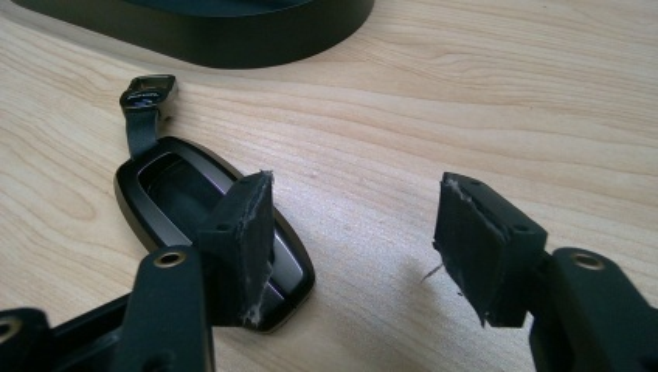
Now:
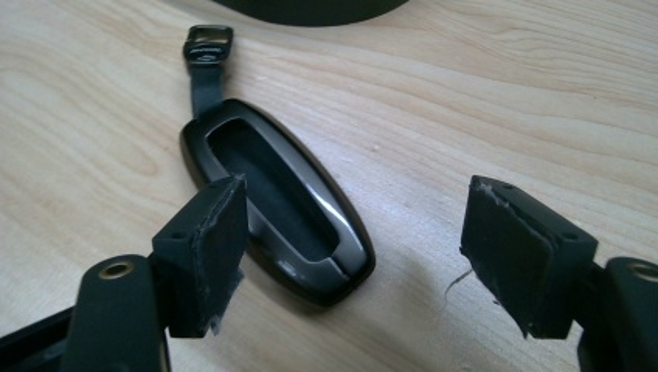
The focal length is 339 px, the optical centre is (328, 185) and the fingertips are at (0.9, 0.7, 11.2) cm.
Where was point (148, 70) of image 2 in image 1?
[95, 120]
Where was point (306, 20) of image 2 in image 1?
[251, 63]
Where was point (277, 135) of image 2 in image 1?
[212, 167]
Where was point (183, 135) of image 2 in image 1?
[117, 175]
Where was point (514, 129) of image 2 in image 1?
[454, 144]
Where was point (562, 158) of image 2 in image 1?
[503, 168]
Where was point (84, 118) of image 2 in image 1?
[28, 170]
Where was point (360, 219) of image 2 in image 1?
[300, 242]
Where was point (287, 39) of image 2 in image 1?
[231, 81]
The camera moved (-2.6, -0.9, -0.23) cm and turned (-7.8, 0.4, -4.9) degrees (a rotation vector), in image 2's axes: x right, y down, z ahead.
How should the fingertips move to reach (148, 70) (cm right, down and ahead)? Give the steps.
Same point in image 1: (95, 120)
Lens distortion: small
Corrected for the turn = (95, 120) rotated by (7.8, -0.4, 4.9) degrees = (91, 49)
Disparity in x = 91 - 148 = -57 px
Pixels from centre = 91 - 328 = -237 px
Depth = (focal length · move right - pixels from centre · move ahead) / disparity = (339 · (-2.6) - (-237) · (-0.23)) / (-57) = (-881.4 - 54.51) / (-57) = -935.91 / (-57) = 16.4 cm
Right of the camera = (x - centre x) · depth / focal length = (148 - 328) · 16.4 / 339 = -8.7 cm
Down from the camera = (y - centre y) · depth / focal length = (70 - 185) · 16.4 / 339 = -5.6 cm
From the fingertips = (right, down, depth) - fingertips = (-8.7, -5.6, 16.4) - (0.9, 0.7, 11.2) = (-9.6, -6.3, 5.2) cm
Between the fingers? no
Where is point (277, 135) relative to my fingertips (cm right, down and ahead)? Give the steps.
Same point in image 1: (212, 167)
Lens distortion: small
Corrected for the turn = (212, 167) rotated by (7.8, -0.4, 4.9) degrees = (211, 110)
Disparity in x = 211 - 277 = -66 px
Pixels from centre = 211 - 328 = -117 px
Depth = (focal length · move right - pixels from centre · move ahead) / disparity = (339 · (-2.6) - (-117) · (-0.23)) / (-66) = (-881.4 - 26.91) / (-66) = -908.31 / (-66) = 13.8 cm
Right of the camera = (x - centre x) · depth / focal length = (277 - 328) · 13.8 / 339 = -2.1 cm
Down from the camera = (y - centre y) · depth / focal length = (135 - 185) · 13.8 / 339 = -2.0 cm
From the fingertips = (right, down, depth) - fingertips = (-2.1, -2.0, 13.8) - (0.9, 0.7, 11.2) = (-3.0, -2.7, 2.6) cm
Between the fingers? no
